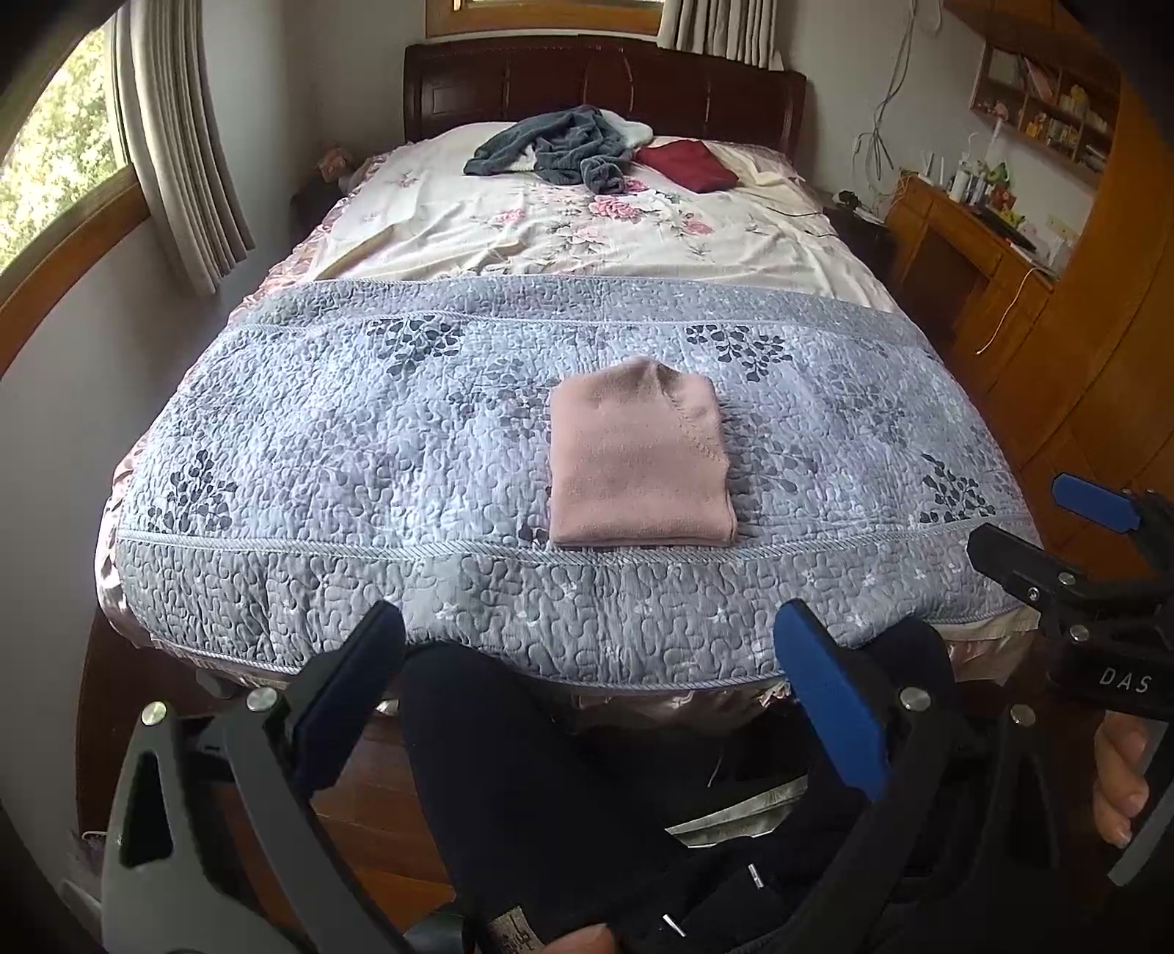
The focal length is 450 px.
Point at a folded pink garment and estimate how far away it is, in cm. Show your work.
Position in the image: (640, 461)
Edges: (549, 453), (726, 450)
Size in pixels = sqrt((726 - 549)**2 + (453 - 450)**2) = 177 px
Physical size ~ 22.7 cm
Distance from the camera = focal length * physical size / size in pixels = 450 * 22.7 / 177 = 57.7 cm
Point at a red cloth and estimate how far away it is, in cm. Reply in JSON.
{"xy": [686, 164], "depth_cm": 131.9}
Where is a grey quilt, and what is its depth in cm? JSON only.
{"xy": [329, 441], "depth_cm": 57.4}
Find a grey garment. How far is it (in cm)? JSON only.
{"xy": [569, 150], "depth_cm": 122.9}
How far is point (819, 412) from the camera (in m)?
0.68
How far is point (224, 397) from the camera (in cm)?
59.8
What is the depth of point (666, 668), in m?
0.47
